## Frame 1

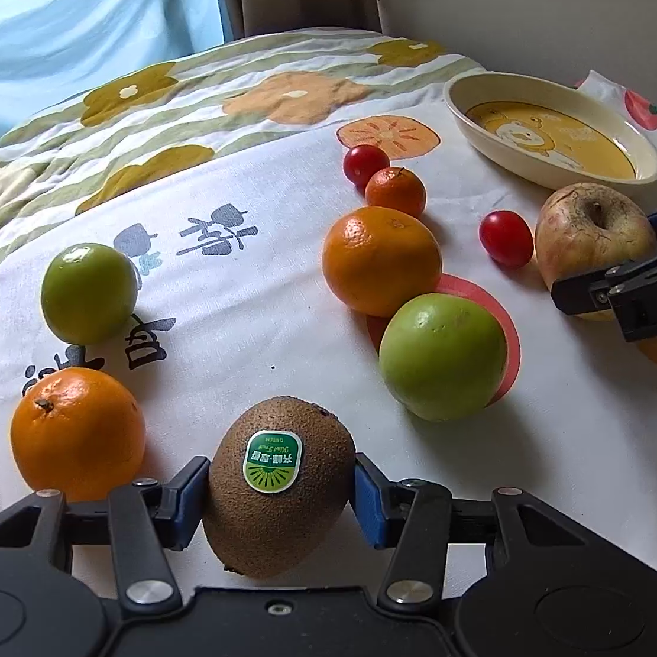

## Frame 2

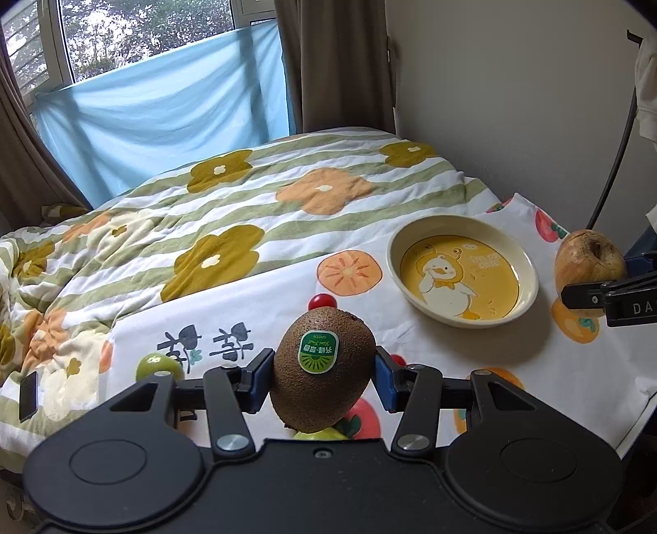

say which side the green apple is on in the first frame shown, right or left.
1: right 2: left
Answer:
1
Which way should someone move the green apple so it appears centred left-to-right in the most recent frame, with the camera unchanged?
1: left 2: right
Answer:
2
